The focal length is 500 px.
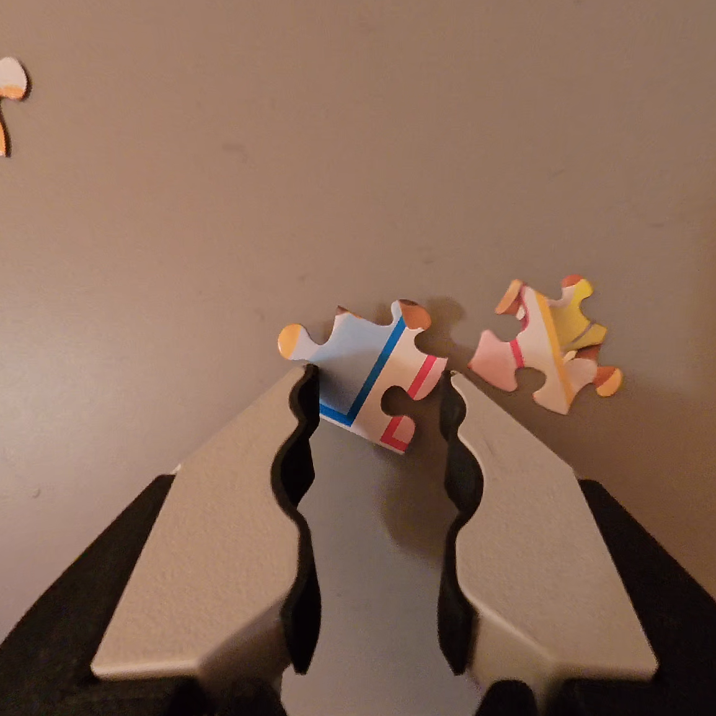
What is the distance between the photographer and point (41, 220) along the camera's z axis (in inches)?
6.79

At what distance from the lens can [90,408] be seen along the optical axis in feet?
0.570

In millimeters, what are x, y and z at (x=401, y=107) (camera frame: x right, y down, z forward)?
(14, -76, 169)

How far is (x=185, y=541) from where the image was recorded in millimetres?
79

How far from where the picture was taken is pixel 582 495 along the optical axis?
3.37 inches

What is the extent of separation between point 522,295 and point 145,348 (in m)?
0.127

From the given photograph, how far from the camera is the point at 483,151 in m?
0.169

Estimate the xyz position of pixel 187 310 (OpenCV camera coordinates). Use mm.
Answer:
(-55, -13, 172)

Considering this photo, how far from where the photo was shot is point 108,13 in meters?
0.170

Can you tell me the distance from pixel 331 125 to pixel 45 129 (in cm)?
8.7

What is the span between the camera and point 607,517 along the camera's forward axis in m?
0.080

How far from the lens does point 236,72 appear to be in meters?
0.170

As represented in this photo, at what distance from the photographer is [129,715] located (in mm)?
54

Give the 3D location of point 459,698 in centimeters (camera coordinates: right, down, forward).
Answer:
(3.9, 13.2, 17.3)
